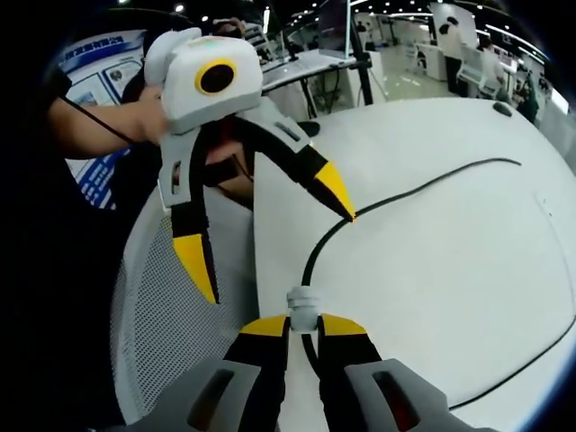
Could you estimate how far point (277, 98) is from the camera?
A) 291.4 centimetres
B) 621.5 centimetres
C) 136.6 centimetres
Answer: C)
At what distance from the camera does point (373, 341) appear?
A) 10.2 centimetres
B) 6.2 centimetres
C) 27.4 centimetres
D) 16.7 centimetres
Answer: D)
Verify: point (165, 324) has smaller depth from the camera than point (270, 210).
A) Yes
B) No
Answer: A)
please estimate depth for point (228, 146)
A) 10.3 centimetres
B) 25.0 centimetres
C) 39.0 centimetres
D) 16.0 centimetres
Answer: D)
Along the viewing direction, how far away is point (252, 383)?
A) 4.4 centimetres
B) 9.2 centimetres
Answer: A)
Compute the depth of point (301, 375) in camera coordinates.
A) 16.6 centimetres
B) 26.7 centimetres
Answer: A)
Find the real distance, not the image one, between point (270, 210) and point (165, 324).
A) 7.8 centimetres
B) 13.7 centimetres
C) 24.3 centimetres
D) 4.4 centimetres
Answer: C)
